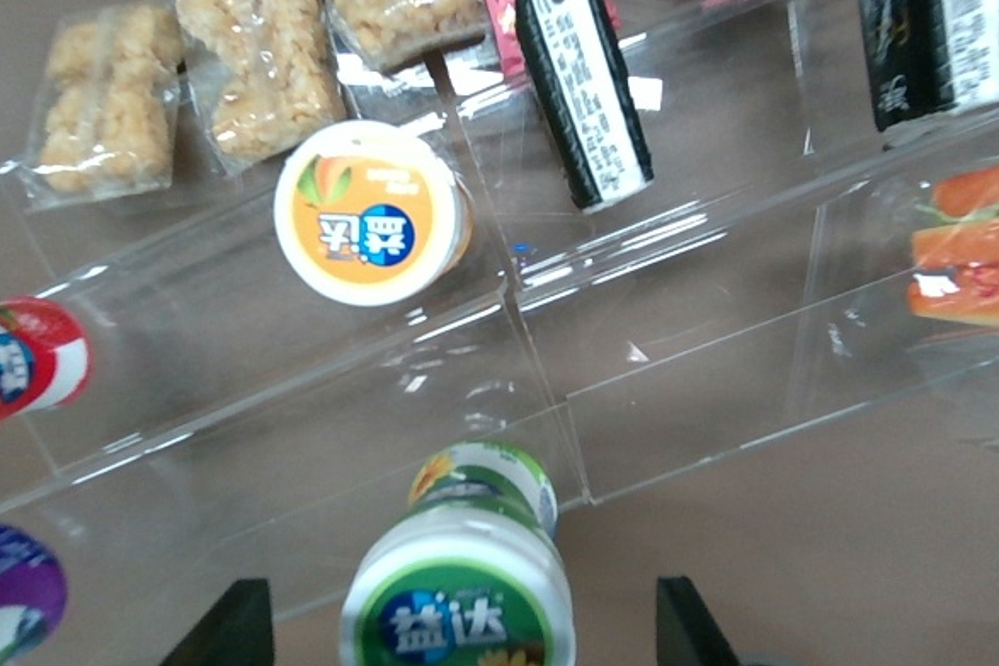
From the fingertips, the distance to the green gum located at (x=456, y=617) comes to 9 mm.
